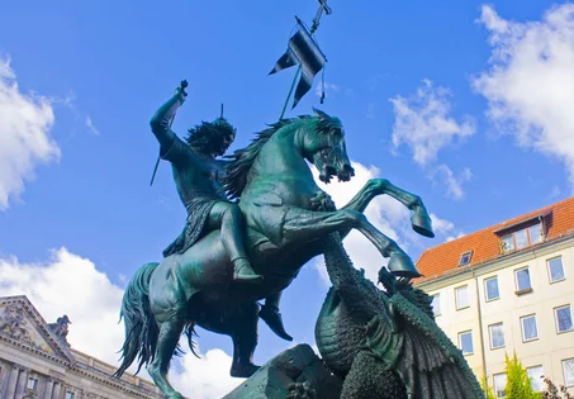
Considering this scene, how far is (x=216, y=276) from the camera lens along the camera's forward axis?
5807mm

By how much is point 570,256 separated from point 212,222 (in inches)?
1370

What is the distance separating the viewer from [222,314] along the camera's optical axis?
632cm

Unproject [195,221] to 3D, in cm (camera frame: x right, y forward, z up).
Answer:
(-88, 621, -21)

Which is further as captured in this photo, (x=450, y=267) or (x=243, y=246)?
(x=450, y=267)

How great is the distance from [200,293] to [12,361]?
66.5 meters

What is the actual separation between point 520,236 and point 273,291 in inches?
1463

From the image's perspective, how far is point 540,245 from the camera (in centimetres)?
3770

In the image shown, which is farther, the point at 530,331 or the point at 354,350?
the point at 530,331

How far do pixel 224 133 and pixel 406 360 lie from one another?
11.6ft

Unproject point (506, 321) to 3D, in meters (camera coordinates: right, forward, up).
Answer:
(13.08, 37.57, -7.26)

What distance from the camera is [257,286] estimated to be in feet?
19.2

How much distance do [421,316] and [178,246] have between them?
2.76 meters

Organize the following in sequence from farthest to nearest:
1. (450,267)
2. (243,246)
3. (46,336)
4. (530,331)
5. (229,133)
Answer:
(46,336), (450,267), (530,331), (229,133), (243,246)

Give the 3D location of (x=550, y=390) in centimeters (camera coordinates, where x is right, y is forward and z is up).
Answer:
(999, 2375, -725)

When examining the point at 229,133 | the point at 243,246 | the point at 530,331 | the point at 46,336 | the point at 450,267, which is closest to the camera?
the point at 243,246

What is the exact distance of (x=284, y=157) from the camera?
5.95 m

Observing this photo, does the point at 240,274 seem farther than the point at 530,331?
No

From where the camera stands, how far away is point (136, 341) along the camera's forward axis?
6667mm

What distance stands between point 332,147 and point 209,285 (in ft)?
5.54

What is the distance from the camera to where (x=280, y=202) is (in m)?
5.51

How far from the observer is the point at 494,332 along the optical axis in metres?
38.0

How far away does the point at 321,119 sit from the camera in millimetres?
5949
